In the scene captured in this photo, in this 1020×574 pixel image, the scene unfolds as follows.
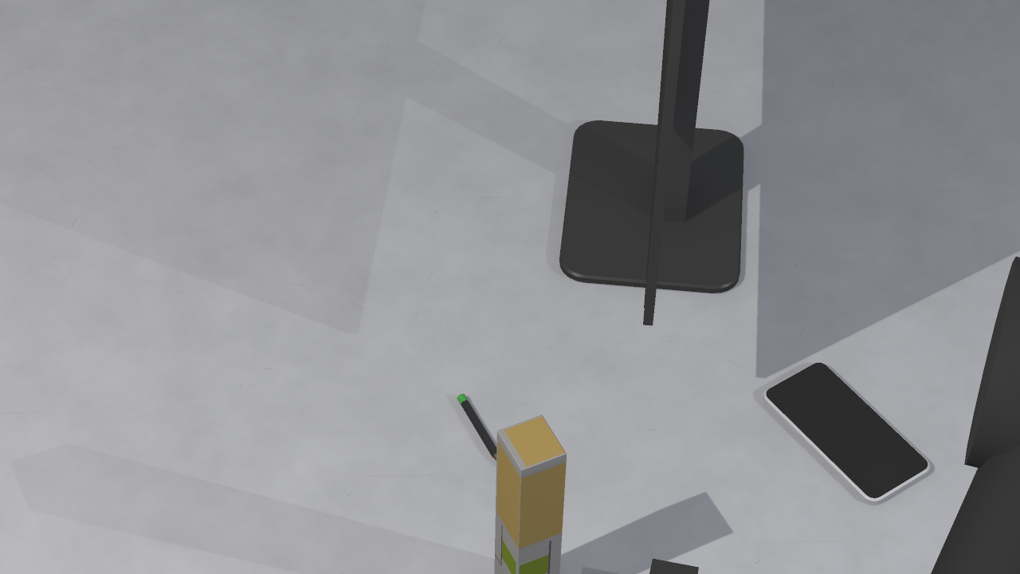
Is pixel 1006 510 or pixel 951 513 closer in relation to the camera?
pixel 1006 510

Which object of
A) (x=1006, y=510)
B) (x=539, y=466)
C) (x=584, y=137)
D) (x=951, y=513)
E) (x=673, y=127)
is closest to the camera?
(x=1006, y=510)

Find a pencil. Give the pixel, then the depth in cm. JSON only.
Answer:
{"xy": [477, 425], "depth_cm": 177.8}

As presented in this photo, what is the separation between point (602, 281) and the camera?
1902mm

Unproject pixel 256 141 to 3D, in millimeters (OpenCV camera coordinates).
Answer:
(-252, -145, 2033)

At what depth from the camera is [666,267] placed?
6.264 feet

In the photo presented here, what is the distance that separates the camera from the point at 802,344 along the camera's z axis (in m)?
1.859

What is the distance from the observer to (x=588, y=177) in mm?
1991

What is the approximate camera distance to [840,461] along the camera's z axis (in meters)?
1.756

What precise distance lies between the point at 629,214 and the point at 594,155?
0.088 meters

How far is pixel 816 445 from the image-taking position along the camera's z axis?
1768 millimetres

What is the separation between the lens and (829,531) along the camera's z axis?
171.5 centimetres

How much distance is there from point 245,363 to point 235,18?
1.597 feet

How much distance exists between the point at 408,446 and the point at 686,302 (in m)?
0.306

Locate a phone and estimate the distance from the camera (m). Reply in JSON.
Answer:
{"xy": [846, 433], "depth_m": 1.778}

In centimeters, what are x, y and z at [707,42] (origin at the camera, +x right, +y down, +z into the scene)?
(20.8, -25.8, 214.9)

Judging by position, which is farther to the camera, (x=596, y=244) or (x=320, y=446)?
(x=596, y=244)

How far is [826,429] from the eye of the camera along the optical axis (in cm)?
178.1

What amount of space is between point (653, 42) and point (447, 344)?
0.476 m
